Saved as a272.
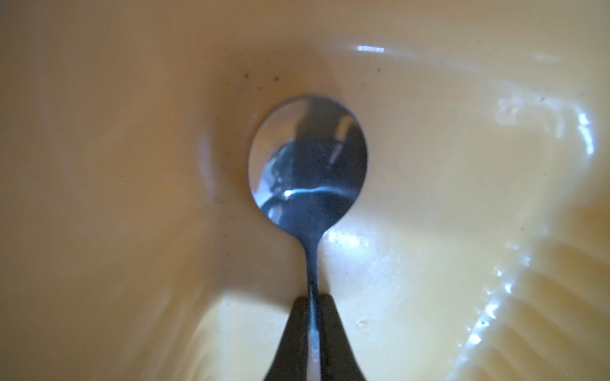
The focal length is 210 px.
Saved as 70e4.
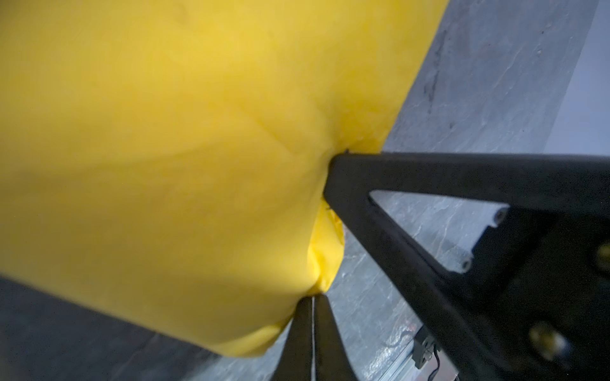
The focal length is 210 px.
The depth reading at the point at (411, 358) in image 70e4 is 10.3 in.
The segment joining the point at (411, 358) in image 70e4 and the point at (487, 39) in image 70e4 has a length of 12.2 in.
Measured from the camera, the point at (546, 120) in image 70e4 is 11.1 in away.
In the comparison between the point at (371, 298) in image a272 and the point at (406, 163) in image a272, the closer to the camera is the point at (406, 163) in image a272.
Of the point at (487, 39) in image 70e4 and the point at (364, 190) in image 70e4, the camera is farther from the point at (487, 39) in image 70e4.
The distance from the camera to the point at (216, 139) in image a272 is 2.4 in.
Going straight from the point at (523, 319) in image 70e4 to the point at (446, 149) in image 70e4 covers 4.4 in.
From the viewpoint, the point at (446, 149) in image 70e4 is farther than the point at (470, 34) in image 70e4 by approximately 1.0 in.
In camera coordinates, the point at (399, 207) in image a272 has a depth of 3.0 in.
